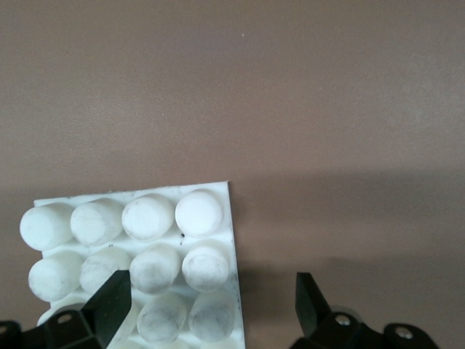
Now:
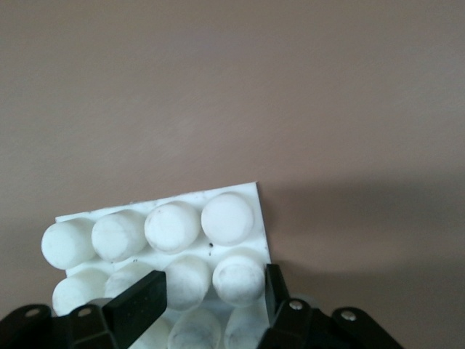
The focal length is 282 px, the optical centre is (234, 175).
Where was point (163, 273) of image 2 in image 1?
moved
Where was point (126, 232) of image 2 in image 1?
moved
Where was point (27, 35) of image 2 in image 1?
out of view
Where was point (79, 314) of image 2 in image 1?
on the gripper
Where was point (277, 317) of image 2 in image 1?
on the gripper
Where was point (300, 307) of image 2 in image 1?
on the gripper
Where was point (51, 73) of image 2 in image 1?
out of view
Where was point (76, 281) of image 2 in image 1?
moved
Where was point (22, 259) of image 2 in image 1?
out of view
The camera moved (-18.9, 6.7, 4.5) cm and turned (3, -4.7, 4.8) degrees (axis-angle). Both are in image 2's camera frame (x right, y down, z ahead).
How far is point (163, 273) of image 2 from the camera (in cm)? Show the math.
Match in image 1: it moved, so can't triangulate
Depth by eye ≈ 14.9 cm
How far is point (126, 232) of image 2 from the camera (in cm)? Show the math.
Match in image 1: it moved, so can't triangulate
Depth by eye ≈ 14.4 cm
